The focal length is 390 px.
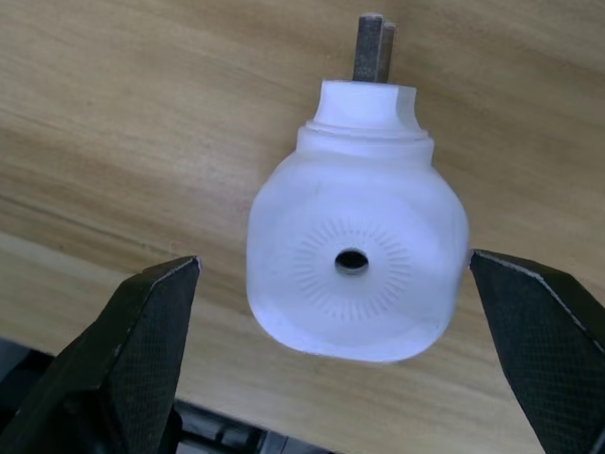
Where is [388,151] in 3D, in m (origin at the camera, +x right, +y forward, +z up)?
(0.018, 0.082, 0.016)

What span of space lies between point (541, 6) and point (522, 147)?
37 mm

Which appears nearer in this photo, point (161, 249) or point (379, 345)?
point (379, 345)

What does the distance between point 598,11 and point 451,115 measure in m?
0.04

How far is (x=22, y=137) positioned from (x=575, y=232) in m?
0.18

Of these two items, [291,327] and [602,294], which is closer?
[291,327]

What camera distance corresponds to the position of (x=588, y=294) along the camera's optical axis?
0.07 m

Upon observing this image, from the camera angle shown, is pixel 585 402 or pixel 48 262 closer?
pixel 585 402

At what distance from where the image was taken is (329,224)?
8.1cm

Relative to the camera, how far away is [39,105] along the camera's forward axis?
0.13 metres

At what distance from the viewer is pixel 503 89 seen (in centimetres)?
10.7

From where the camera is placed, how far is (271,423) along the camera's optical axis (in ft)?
0.53

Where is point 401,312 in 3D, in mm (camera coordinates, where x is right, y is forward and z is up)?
(22, 86, -19)

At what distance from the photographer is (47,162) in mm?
135

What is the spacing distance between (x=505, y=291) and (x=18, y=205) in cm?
16.3

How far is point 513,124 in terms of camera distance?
0.362 feet

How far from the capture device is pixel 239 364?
15.3cm

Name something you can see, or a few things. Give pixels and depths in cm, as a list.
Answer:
- heater [356,257]: 8.8 cm
